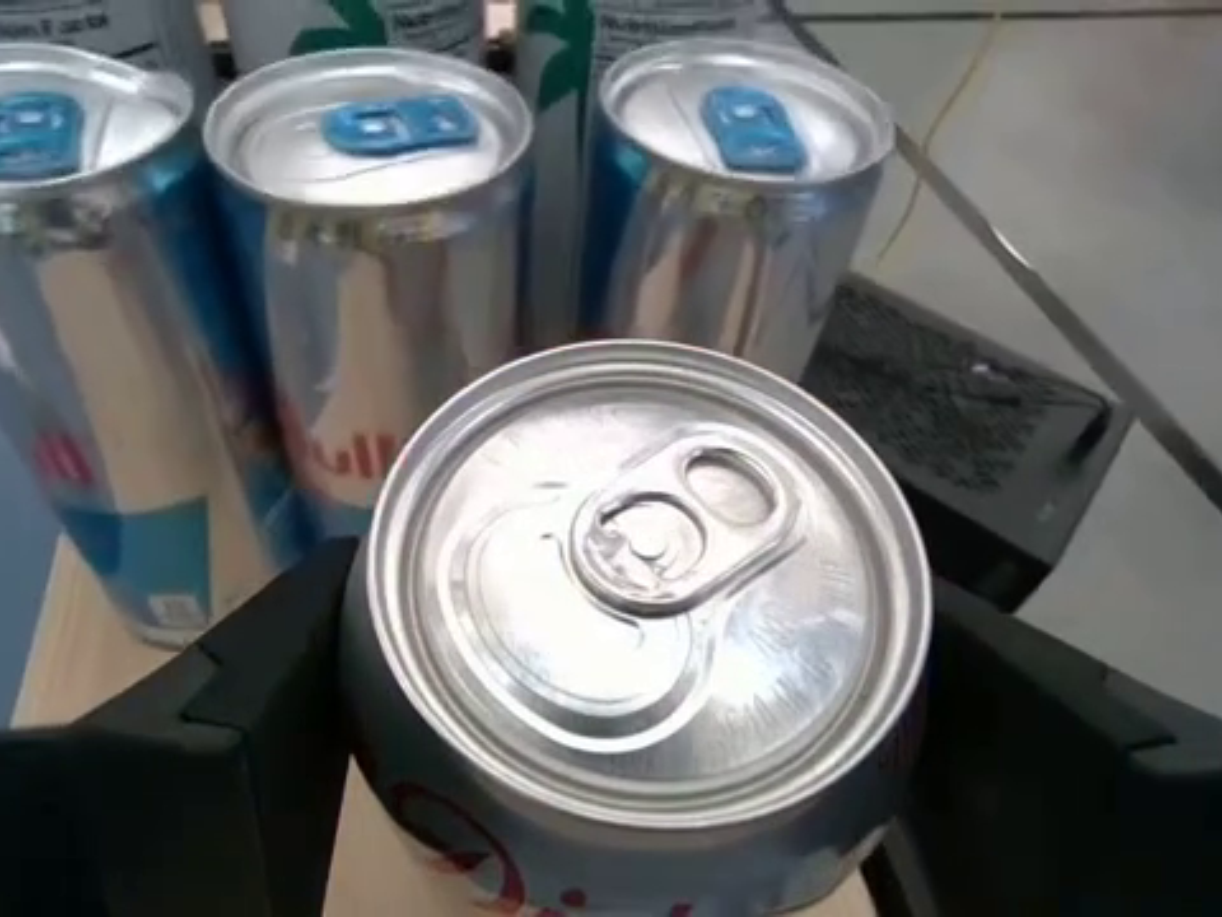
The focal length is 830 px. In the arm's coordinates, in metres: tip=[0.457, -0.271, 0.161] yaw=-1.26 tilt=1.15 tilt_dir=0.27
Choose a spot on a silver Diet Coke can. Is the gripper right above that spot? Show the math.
Silver Diet Coke can: pixel (640, 574)
Going straight down, the gripper lands at: (632, 601)
Gap right in the picture ≈ -0.004 m
Gap up in the picture ≈ -0.013 m, ignoring height (the point only appears above the landing spot because of the viewpoint)
Picture right, in the arm's axes = (cos(yaw), sin(yaw)) = (cos(-1.26), sin(-1.26)) = (0.306, -0.952)
Picture up, in the arm's axes = (-sin(yaw), cos(yaw)) = (0.952, 0.306)
Move = gap right × picture right + gap up × picture up = -0.004 × (0.306, -0.952) + (-0.013) × (0.952, 0.306) = (-0.014, 0.000) m
Goal = tip + move = (0.457, -0.271) + (-0.014, 0.000) = (0.443, -0.271) m
Distance to move = √((-0.014)² + 0.000²) = 0.014 m
Lined up (within 0.02 m)? 0.014 < 0.02, so yes
